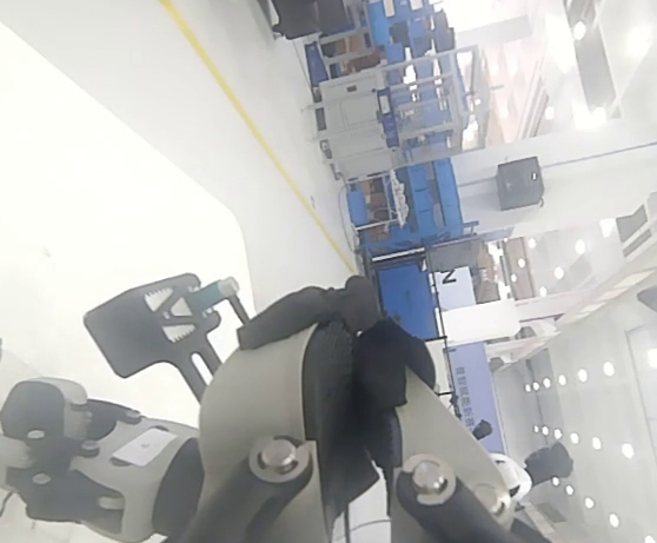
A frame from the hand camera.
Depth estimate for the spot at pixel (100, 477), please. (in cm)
approximately 27.1 cm
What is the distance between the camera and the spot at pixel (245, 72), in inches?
approximately 146.0 in
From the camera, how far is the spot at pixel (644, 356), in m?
approximately 5.841 m
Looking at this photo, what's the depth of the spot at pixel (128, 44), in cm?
approximately 222.6 cm
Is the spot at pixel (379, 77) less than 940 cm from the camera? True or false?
true
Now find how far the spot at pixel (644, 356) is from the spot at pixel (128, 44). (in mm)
approximately 6076 mm
